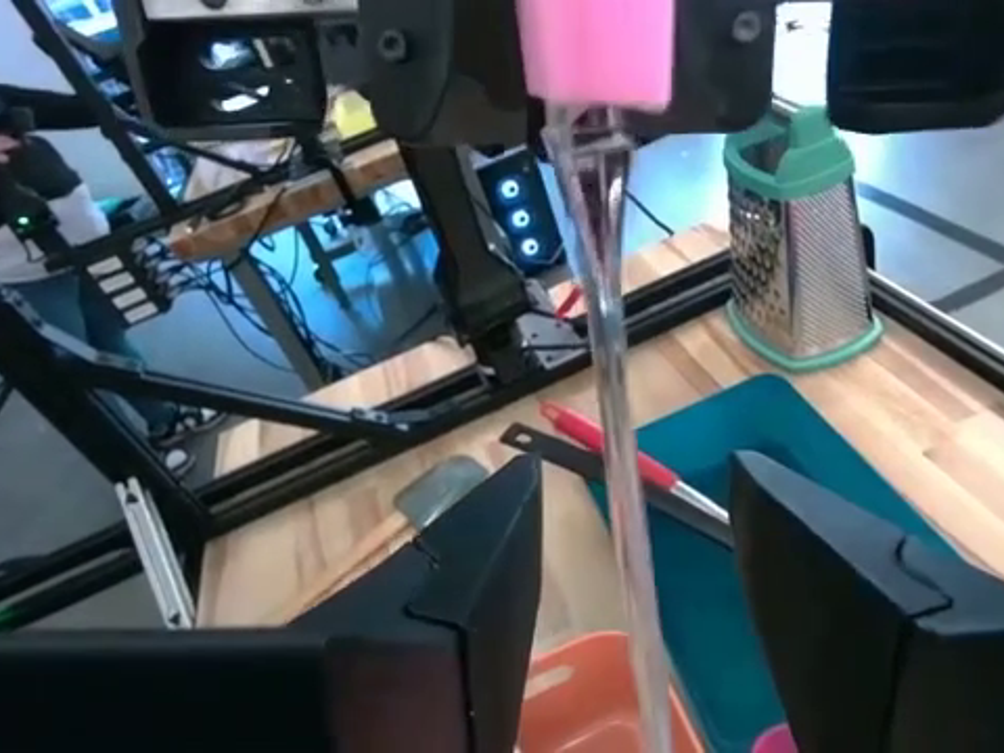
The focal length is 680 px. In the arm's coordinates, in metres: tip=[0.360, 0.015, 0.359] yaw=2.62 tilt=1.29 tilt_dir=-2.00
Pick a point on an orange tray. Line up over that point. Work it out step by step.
Orange tray: pixel (580, 701)
Where the gripper would land: below the image
Gap right in the image ≈ -0.121 m
Gap up in the image ≈ 0.138 m
Image right, in the arm's axes = (cos(yaw), sin(yaw)) = (cos(2.62), sin(2.62)) = (-0.867, 0.498)
Image up, in the arm's axes = (-sin(yaw), cos(yaw)) = (-0.498, -0.867)
Move = gap right × image right + gap up × image up = -0.121 × (-0.867, 0.498) + 0.138 × (-0.498, -0.867) = (0.036, -0.180) m
Goal = tip + move = (0.360, 0.015) + (0.036, -0.180) = (0.396, -0.165) m
Length of the move = √(0.036² + (-0.180)²) = 0.184 m
Lined up to begin with (within 0.02 m)? 0.184 ≥ 0.02, so no
